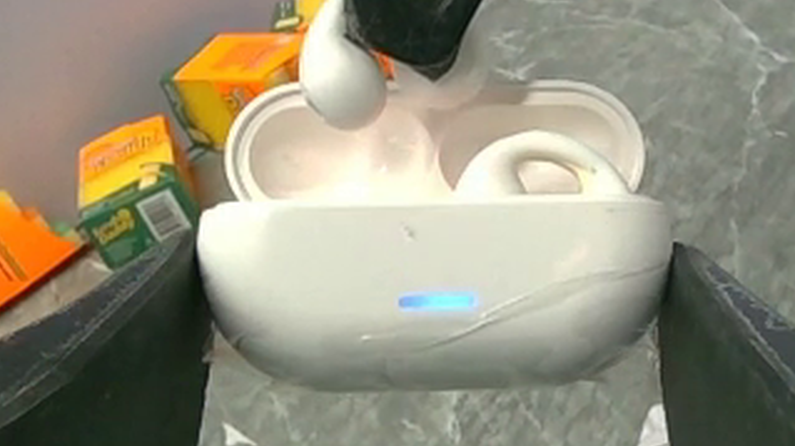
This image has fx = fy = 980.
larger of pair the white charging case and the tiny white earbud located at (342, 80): white charging case
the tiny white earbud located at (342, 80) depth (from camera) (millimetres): 139
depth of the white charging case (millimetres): 130
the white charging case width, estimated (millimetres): 39
